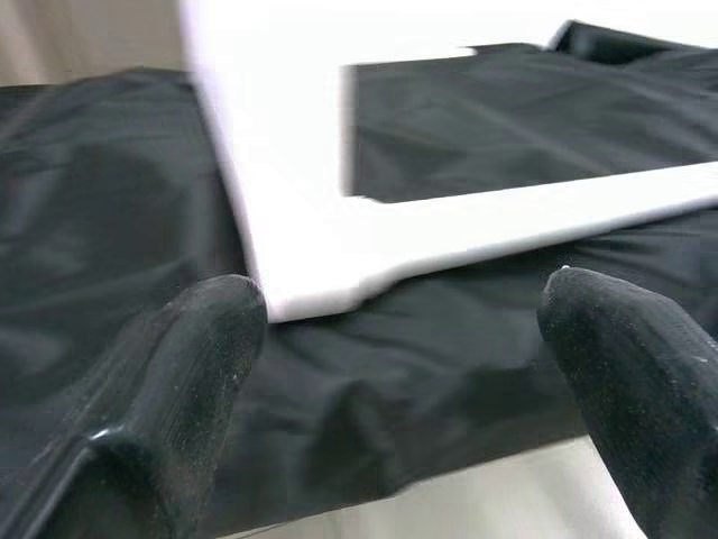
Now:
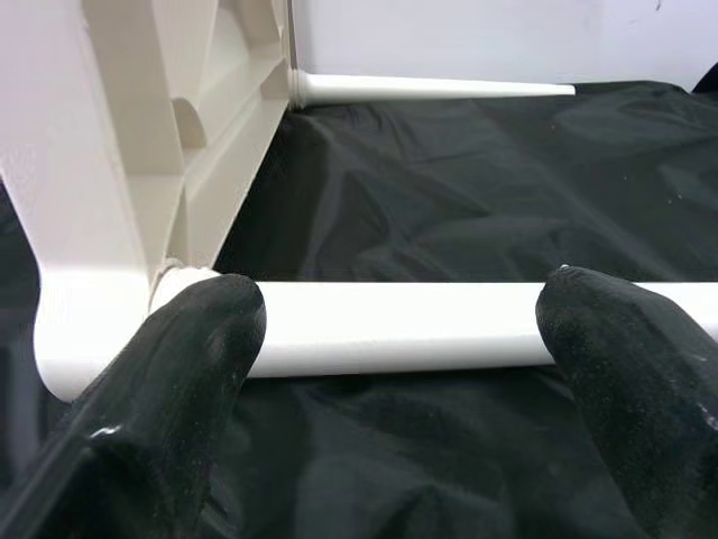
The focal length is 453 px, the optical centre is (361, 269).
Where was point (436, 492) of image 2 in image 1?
hidden
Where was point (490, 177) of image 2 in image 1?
[463, 124]
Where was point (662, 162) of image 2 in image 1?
[571, 100]
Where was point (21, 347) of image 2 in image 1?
hidden
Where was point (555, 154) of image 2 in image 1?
[495, 101]
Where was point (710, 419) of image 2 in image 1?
on the gripper
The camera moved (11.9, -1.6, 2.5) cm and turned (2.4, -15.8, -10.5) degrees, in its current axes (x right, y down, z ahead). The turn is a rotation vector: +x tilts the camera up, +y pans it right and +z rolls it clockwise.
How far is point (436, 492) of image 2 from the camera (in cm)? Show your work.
In image 1: hidden, so can't triangulate
Depth by eye ≈ 14.0 cm
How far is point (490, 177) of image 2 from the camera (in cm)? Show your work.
In image 1: (463, 124)
Lens distortion: small
Corrected for the turn = (463, 124) rotated by (-2.4, 15.8, 10.5) degrees = (631, 164)
Parallax in x = 631 - 490 = 141 px
Pixels from centre = 631 - 361 = 270 px
Depth = (focal length · move right - pixels from centre · move ahead) / parallax = (453 · 11.9 - 270 · 2.5) / 141 = (5390.7 - 675) / 141 = 4715.7 / 141 = 33.4 cm
